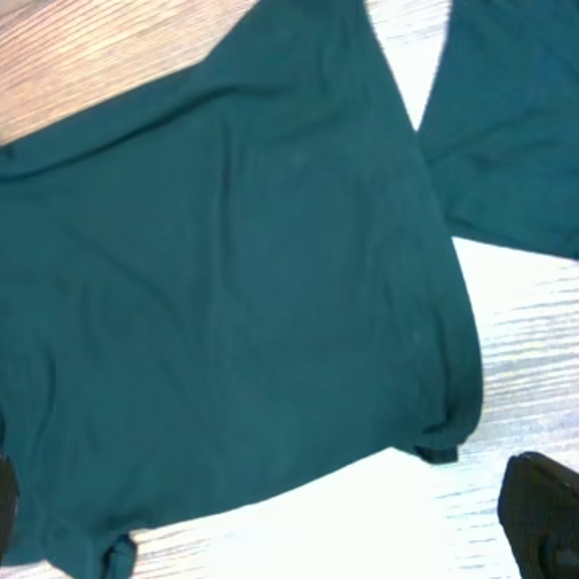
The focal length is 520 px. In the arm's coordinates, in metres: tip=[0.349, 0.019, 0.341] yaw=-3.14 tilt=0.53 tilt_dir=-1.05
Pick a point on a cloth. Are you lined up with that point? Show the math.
Cloth: pixel (182, 316)
Going straight down, the gripper lands at: (376, 340)
Gap right in the image ≈ -0.176 m
Gap up in the image ≈ 0.017 m
Image right, in the arm's axes = (cos(yaw), sin(yaw)) = (cos(-3.14), sin(-3.14)) = (-1.000, -0.002)
Image up, in the arm's axes = (-sin(yaw), cos(yaw)) = (0.002, -1.000)
Move = gap right · image right + gap up · image up = -0.176 · (-1.000, -0.002) + 0.017 · (0.002, -1.000) = (0.176, -0.017) m
Target = tip + move = (0.349, 0.019) + (0.176, -0.017) = (0.525, 0.002) m
Length of the move = √(0.176² + (-0.017)²) = 0.177 m
Lined up (within 0.02 m)? 0.177 ≥ 0.02, so no
